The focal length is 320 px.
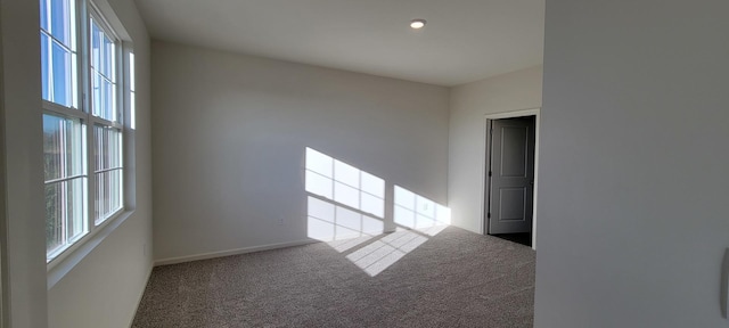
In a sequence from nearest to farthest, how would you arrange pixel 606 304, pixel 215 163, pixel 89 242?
pixel 606 304
pixel 89 242
pixel 215 163

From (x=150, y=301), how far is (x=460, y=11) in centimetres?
373

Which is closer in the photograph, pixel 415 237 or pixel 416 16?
pixel 416 16

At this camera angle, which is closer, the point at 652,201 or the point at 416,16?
the point at 652,201

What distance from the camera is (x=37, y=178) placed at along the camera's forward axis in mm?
1096

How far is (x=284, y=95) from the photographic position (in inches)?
174

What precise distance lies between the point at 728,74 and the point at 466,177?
5.00 meters

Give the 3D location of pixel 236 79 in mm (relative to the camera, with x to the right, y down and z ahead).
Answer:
(-1624, -1076, 4109)

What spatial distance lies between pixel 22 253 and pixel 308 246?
3.74 meters

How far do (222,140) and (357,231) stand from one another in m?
2.41

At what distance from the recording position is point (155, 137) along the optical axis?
3.69 metres

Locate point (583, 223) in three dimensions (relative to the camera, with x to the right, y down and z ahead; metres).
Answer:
(0.76, 0.21, 1.13)

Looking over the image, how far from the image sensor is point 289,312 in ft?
9.05

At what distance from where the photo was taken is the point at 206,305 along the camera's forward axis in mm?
2859

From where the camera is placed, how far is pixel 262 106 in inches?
169

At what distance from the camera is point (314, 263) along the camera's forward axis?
154 inches

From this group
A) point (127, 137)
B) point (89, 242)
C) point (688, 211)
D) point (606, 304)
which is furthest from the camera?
point (127, 137)

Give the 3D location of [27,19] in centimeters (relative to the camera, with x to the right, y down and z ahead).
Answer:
(-110, -47, 106)

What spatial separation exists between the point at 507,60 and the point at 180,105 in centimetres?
410

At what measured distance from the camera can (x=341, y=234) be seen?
4988mm

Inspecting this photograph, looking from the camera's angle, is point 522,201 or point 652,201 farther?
point 522,201

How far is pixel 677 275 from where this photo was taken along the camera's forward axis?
0.87 metres

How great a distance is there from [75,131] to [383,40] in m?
2.78
